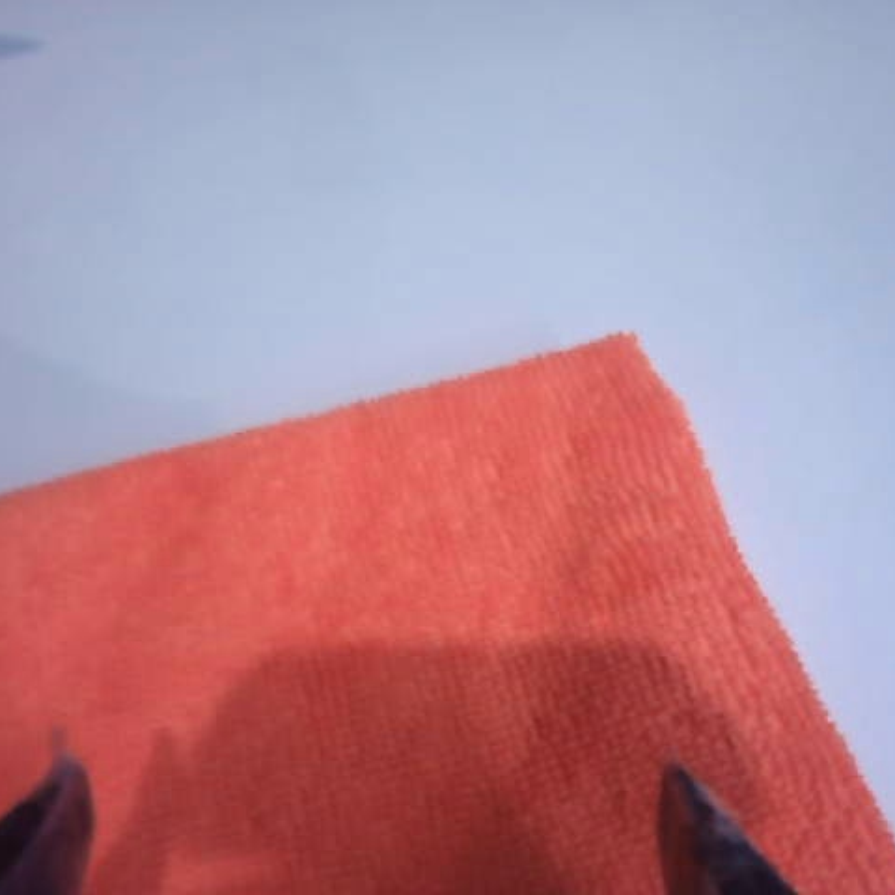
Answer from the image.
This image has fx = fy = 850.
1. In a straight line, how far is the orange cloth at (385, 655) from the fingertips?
42 millimeters
